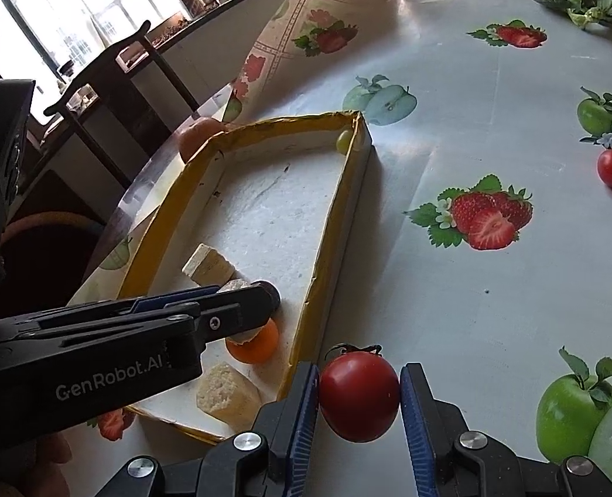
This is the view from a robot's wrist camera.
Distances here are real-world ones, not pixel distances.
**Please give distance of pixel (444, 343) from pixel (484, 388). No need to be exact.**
4 centimetres

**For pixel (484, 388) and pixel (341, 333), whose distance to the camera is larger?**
Pixel (341, 333) lies farther out.

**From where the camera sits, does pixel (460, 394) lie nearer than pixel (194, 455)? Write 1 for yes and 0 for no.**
1

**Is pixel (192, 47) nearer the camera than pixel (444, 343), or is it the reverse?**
Pixel (444, 343) is closest.

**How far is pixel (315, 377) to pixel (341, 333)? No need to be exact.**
Around 12 centimetres, point to point.

